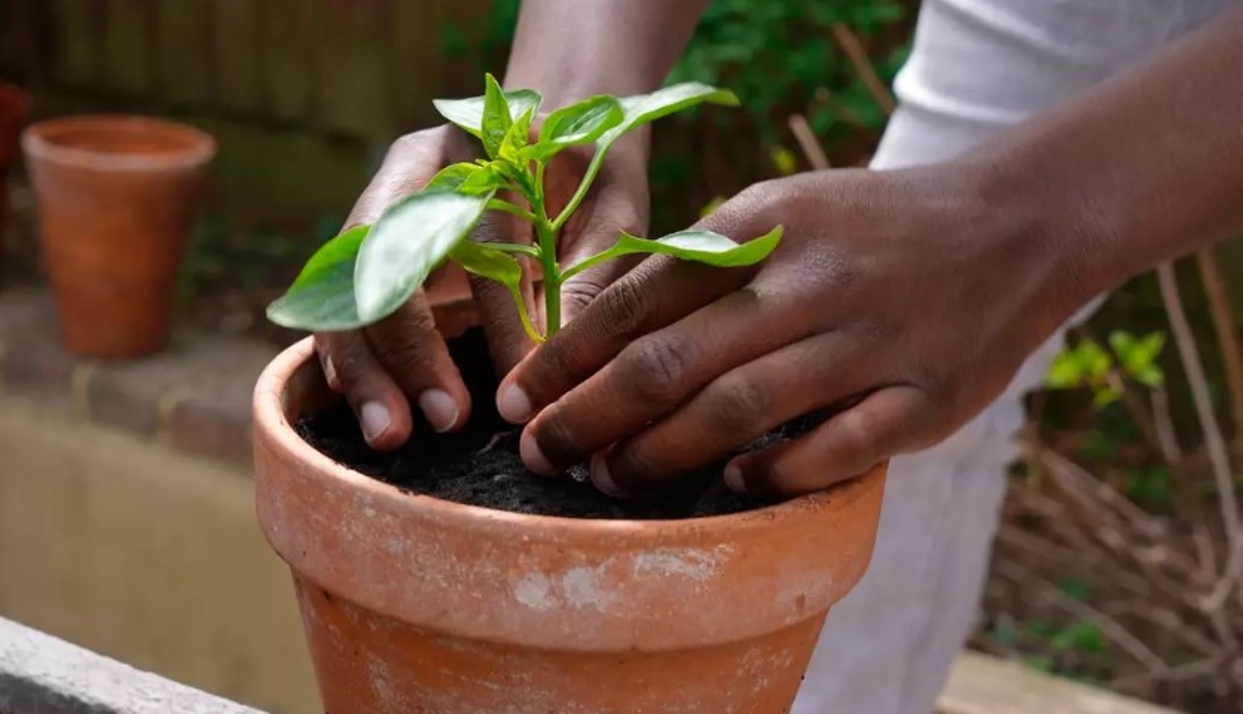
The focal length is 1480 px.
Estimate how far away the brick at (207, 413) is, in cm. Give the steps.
Edges: (244, 367), (244, 467)
Actual size ≈ 15.9 cm
Size in the image = 467 - 367 = 100 px
Distance from the camera = focal length · actual size / size in the image = 1480 · 15.9 / 100 = 235.3 cm
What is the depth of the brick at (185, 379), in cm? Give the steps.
Edges: (73, 399), (274, 353)
Actual size ≈ 34.4 cm
Size in the image = √((274 - 73)² + (399 - 353)²) = 206 px
Distance from the camera = focal length · actual size / size in the image = 1480 · 34.4 / 206 = 247.1 cm
